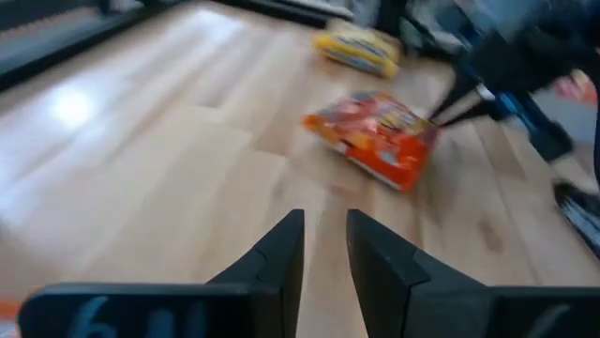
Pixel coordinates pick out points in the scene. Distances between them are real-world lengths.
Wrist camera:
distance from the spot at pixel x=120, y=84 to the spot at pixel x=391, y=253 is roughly 36.3 cm
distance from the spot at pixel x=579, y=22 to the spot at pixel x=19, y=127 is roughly 46.8 cm
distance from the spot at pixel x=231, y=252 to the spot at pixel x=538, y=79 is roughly 27.3 cm
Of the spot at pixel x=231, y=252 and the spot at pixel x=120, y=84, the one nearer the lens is the spot at pixel x=231, y=252.
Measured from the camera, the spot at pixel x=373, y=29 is 55.3 cm away.
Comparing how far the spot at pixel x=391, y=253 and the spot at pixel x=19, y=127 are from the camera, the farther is the spot at pixel x=19, y=127.
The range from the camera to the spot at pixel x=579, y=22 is 23.4 cm.
